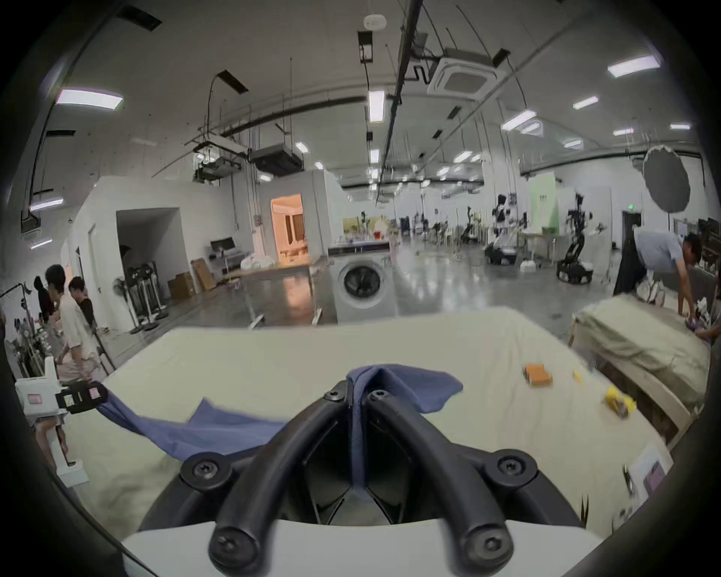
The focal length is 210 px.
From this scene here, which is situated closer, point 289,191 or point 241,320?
point 241,320

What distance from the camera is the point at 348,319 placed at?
212.2cm

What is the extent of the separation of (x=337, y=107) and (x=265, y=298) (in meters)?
6.542

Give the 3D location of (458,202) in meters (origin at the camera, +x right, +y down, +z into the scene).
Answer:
(3.772, -3.340, 7.282)

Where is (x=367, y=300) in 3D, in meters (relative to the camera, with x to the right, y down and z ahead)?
(0.063, 0.111, 2.109)

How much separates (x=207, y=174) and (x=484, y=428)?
7.287 meters

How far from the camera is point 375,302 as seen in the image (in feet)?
6.781

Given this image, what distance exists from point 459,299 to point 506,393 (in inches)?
92.96

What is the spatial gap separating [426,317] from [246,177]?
7052 millimetres

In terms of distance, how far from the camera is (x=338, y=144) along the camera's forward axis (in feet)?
25.606

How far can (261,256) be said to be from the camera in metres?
2.230

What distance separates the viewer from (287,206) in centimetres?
677.8

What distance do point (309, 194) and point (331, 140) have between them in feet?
11.839

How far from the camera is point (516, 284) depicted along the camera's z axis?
110.86 inches

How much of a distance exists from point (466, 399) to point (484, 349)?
243 mm

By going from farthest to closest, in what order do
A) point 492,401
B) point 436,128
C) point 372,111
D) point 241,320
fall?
point 436,128 > point 372,111 > point 241,320 > point 492,401

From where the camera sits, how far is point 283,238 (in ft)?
23.222

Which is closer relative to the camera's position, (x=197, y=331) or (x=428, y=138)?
(x=197, y=331)

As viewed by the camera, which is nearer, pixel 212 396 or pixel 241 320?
pixel 212 396

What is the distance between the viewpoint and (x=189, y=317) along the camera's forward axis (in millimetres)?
2906

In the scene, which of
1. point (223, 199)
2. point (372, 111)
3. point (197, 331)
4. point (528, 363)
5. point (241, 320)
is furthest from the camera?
point (223, 199)

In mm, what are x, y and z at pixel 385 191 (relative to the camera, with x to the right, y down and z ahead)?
(941, -3733, 7557)

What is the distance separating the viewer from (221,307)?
3.316 m
